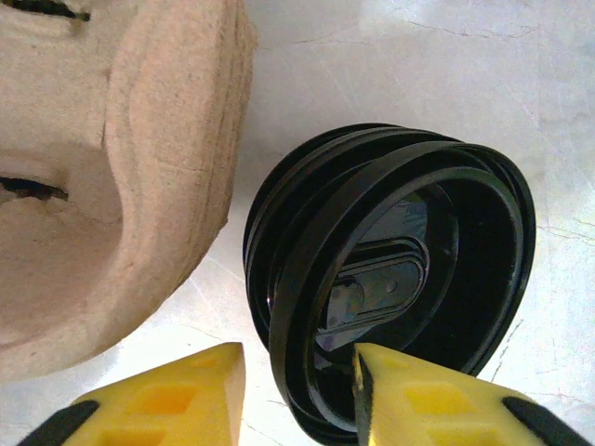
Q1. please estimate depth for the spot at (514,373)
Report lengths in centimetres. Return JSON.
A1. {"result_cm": 17.3}

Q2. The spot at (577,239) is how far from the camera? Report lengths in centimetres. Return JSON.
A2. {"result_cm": 16.3}

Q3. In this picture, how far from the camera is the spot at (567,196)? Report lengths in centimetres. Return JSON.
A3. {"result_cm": 16.0}

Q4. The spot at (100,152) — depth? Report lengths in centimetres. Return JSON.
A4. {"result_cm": 9.6}

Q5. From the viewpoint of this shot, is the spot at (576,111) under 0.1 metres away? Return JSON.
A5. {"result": false}

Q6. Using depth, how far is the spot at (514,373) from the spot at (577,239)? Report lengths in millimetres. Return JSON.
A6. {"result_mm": 69}

